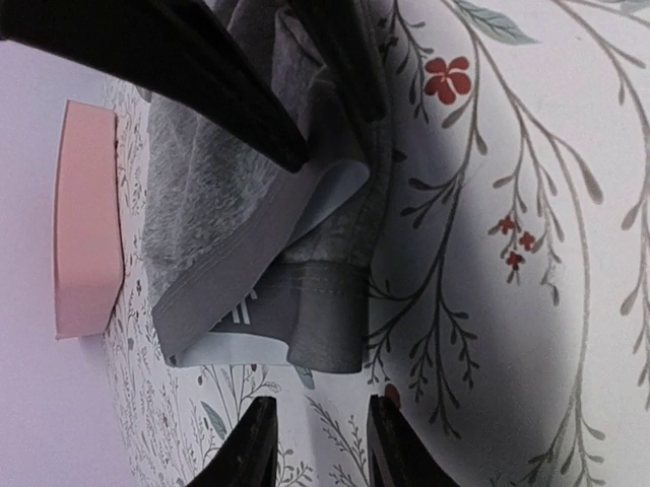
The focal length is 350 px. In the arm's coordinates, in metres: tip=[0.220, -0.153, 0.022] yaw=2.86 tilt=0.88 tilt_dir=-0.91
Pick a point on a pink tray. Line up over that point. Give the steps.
Pink tray: at (88, 263)
Going straight down, the gripper lands at: (364, 394)
Offset right in the picture ≈ -0.325 m
Offset up in the picture ≈ 0.034 m
Picture right, in the arm's axes = (cos(yaw), sin(yaw)) = (cos(2.86), sin(2.86)) = (-0.961, 0.278)
Picture up, in the arm's axes = (-sin(yaw), cos(yaw)) = (-0.278, -0.961)
Move = offset right * picture right + offset up * picture up = -0.325 * (-0.961, 0.278) + 0.034 * (-0.278, -0.961) = (0.303, -0.123) m
New position = tip + move = (0.220, -0.153) + (0.303, -0.123) = (0.523, -0.276) m
Length of the move = sqrt(0.303^2 + (-0.123)^2) = 0.327 m
Lined up before moving (within 0.02 m)? 0.327 >= 0.02, so no
